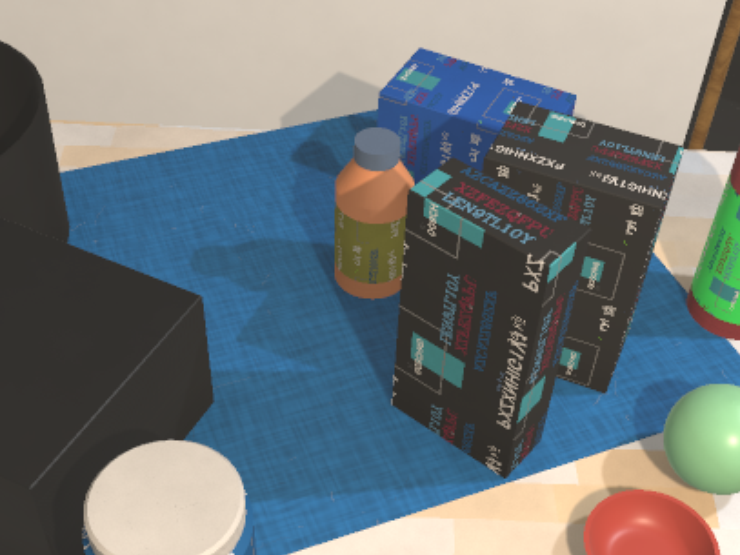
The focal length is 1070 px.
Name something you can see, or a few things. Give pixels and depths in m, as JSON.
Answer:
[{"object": "bottle", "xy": [371, 215], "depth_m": 0.707}, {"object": "ball", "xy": [720, 439], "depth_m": 0.603}, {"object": "box", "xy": [8, 388], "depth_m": 0.564}]

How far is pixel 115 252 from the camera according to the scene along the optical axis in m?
0.786

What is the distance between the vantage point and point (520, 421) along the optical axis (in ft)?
2.016

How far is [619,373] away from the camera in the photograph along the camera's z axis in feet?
2.346

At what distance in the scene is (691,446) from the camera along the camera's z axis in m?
0.612

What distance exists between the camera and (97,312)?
1.992 ft

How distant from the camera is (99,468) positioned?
57.5 cm

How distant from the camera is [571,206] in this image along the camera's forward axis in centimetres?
61.7

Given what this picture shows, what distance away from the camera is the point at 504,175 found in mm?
623

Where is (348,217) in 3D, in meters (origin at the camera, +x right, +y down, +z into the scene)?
(-0.014, -0.040, 0.717)
